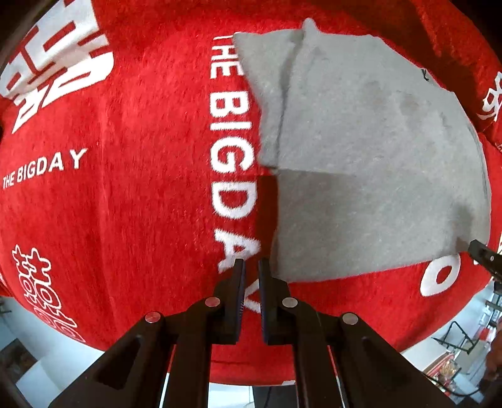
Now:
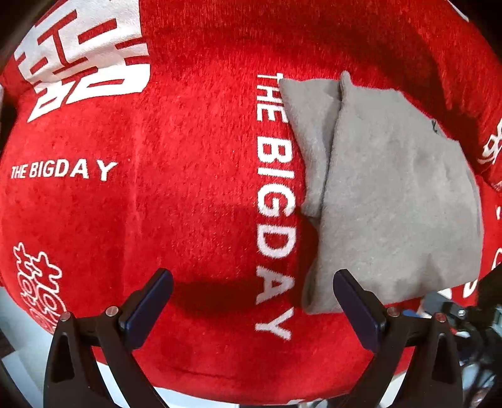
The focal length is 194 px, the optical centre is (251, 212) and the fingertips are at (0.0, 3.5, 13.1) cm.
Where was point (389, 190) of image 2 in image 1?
[368, 133]
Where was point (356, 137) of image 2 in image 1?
[319, 77]
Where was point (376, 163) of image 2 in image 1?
[348, 105]
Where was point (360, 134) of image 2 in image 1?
[324, 74]
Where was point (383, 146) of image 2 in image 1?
[356, 87]
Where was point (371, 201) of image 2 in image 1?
[344, 145]
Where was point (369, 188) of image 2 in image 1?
[341, 130]
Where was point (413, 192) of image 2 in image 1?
[401, 136]
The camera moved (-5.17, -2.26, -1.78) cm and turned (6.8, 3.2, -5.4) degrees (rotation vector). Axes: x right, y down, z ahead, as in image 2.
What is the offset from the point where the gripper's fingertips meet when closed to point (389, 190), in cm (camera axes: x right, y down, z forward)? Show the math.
In image 1: (368, 133)
Lens distortion: too large to triangulate
Depth ≈ 18.9 cm
Right of the camera ≈ 16.5 cm
Down from the camera ≈ -2.7 cm
From the fingertips = (right, down, depth) - fingertips = (16.5, -2.7, 18.9) - (0.0, 3.5, 13.1) = (16.5, -6.2, 5.8) cm
Between the fingers? no
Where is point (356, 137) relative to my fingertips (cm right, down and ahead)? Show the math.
In image 1: (319, 77)
Lens distortion: large, but it mostly cancels out here
Corrected for the turn = (319, 77) rotated by (-6.8, -3.2, 5.4) degrees = (313, 116)
Shift in x = 313 - 356 = -43 px
Pixels from centre = 313 - 251 = 62 px
Depth = (focal length · move right - pixels from centre · move ahead) / shift = (194 · (-5.17) - 62 · (-1.78)) / (-43) = (-1002.98 - (-110.36)) / (-43) = -892.62 / (-43) = 20.8 cm
Right of the camera ≈ 13.4 cm
Down from the camera ≈ -9.5 cm
From the fingertips = (right, down, depth) - fingertips = (13.4, -9.5, 20.8) - (0.0, 3.5, 13.1) = (13.4, -13.0, 7.7) cm
Between the fingers? no
